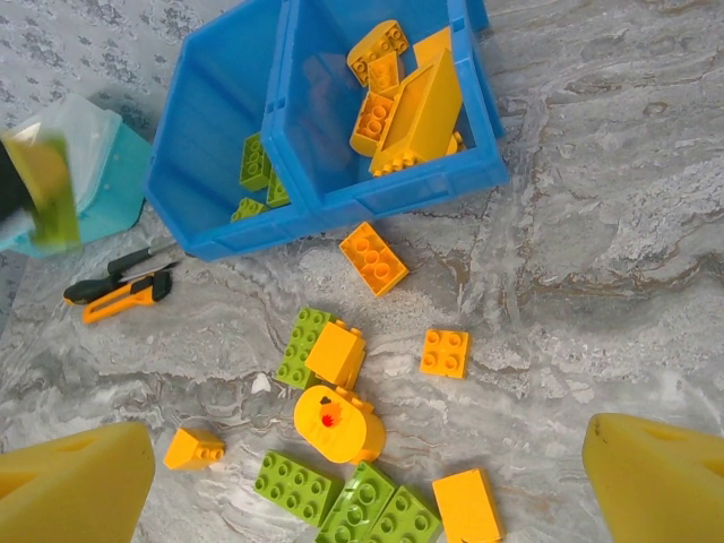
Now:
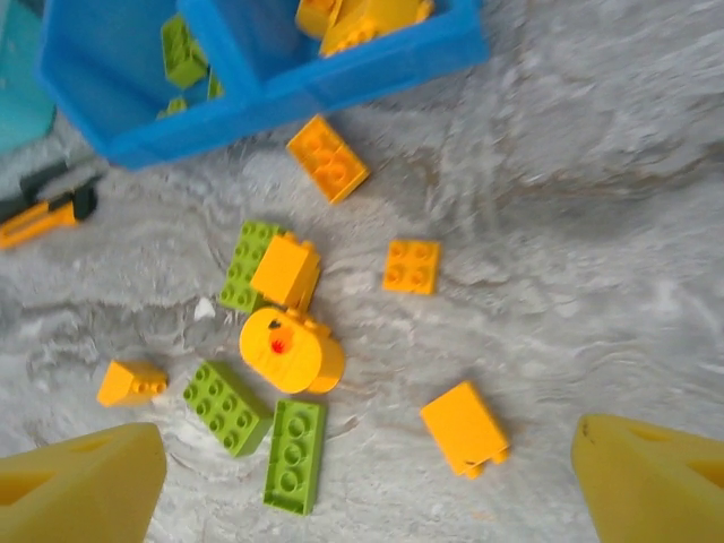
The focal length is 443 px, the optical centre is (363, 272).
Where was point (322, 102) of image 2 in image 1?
[371, 211]
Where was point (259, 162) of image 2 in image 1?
[314, 256]
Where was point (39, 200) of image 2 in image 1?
[122, 283]
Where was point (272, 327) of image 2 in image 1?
[323, 402]
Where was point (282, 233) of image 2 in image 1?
[334, 320]
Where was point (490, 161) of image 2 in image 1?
[513, 263]
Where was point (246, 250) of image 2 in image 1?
[301, 333]
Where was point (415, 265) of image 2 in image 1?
[449, 351]
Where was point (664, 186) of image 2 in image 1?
[663, 289]
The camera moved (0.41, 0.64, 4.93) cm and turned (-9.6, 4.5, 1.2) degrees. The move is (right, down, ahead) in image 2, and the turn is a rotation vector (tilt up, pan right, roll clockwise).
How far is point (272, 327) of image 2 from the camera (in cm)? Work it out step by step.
In image 1: (323, 402)
Lens distortion: small
With the camera's turn undone = (323, 402) rotated by (9.6, -4.5, -1.2) degrees = (291, 326)
Parallax in x = 291 - 272 = 19 px
Pixels from centre = 291 - 363 = -72 px
Depth = (focal length × move right - pixels from centre × move ahead) / parallax = (443 × 0.41 - (-72) × 4.93) / 19 = (181.63 - (-354.96)) / 19 = 536.59 / 19 = 28.2 cm
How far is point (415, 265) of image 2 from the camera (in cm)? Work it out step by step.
In image 1: (449, 351)
Lens distortion: small
With the camera's turn undone = (449, 351) rotated by (9.6, -4.5, -1.2) degrees = (413, 274)
Parallax in y = 274 - 265 = 9 px, too small to triangulate
Depth by eye ≈ 26.7 cm
